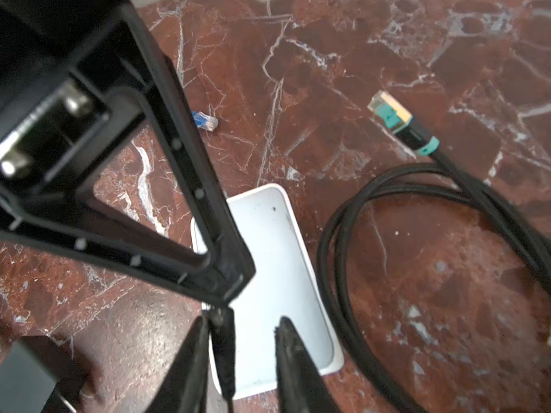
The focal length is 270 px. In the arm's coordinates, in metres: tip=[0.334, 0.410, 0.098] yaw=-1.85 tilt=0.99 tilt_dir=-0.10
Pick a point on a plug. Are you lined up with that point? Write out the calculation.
Plug: pixel (225, 347)
Going straight down, the gripper lands at: (236, 329)
Error right in the picture ≈ -0.001 m
Error up in the picture ≈ -0.004 m
Picture right, in the arm's axes = (cos(yaw), sin(yaw)) = (cos(-1.85), sin(-1.85)) = (-0.276, -0.961)
Picture up, in the arm's axes = (-sin(yaw), cos(yaw)) = (0.961, -0.276)
Move = error right × picture right + error up × picture up = -0.001 × (-0.276, -0.961) + (-0.004) × (0.961, -0.276) = (-0.004, 0.002) m
Goal = tip + move = (0.334, 0.410) + (-0.004, 0.002) = (0.330, 0.412) m
Length of the move = √((-0.004)² + 0.002²) = 0.004 m
Lined up (within 0.02 m)? 0.004 < 0.02, so yes
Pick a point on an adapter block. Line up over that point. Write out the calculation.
Adapter block: pixel (29, 373)
Going straight down, the gripper lands at: (236, 329)
Error right in the picture ≈ -0.155 m
Error up in the picture ≈ -0.021 m
Picture right, in the arm's axes = (cos(yaw), sin(yaw)) = (cos(-1.85), sin(-1.85)) = (-0.276, -0.961)
Picture up, in the arm's axes = (-sin(yaw), cos(yaw)) = (0.961, -0.276)
Move = error right × picture right + error up × picture up = -0.155 × (-0.276, -0.961) + (-0.021) × (0.961, -0.276) = (0.023, 0.155) m
Goal = tip + move = (0.334, 0.410) + (0.023, 0.155) = (0.357, 0.565) m
Length of the move = √(0.023² + 0.155²) = 0.157 m
Lined up before moving (within 0.02 m)? 0.157 ≥ 0.02, so no
